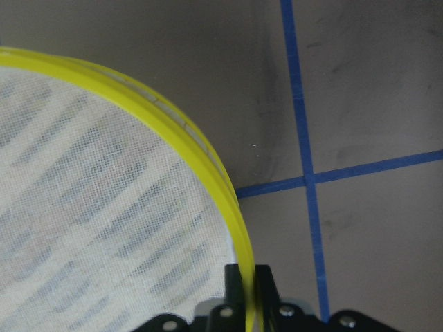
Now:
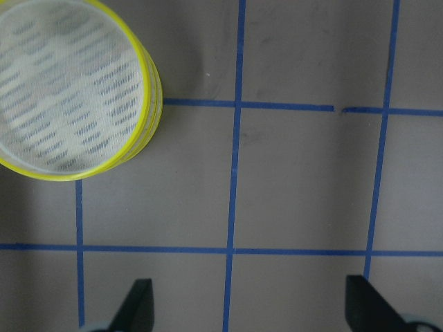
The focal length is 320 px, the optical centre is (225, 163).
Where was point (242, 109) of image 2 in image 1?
[317, 186]
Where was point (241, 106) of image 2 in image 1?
[314, 181]
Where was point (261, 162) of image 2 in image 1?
[360, 256]
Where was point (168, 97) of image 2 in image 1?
hidden
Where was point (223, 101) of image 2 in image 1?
[286, 180]
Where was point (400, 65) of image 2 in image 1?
out of view
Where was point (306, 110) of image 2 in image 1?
[419, 163]
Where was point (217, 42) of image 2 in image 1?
[259, 90]
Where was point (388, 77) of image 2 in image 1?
out of view
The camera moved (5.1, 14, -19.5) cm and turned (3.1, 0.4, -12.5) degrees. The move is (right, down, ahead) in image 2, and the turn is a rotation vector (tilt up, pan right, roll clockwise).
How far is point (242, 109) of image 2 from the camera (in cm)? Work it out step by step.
Same point in image 1: (317, 186)
Lens distortion: small
With the camera's turn undone = (317, 186) rotated by (-3.1, -0.4, 12.5) degrees = (306, 223)
Disparity in y = 223 - 109 = 114 px
Pixels from centre = 223 - 163 = 60 px
Depth = (focal length * move down - pixels from centre * move ahead) / disparity = (320 * 14 - 60 * (-19.5)) / 114 = (4480 - (-1170)) / 114 = 5650 / 114 = 49.6 cm
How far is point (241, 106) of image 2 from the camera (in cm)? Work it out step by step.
Same point in image 1: (314, 181)
Lens distortion: small
With the camera's turn undone = (314, 181) rotated by (-3.1, -0.4, 12.5) degrees = (304, 217)
Disparity in y = 217 - 106 = 111 px
Pixels from centre = 217 - 163 = 54 px
Depth = (focal length * move down - pixels from centre * move ahead) / disparity = (320 * 14 - 54 * (-19.5)) / 111 = (4480 - (-1053)) / 111 = 5533 / 111 = 49.8 cm
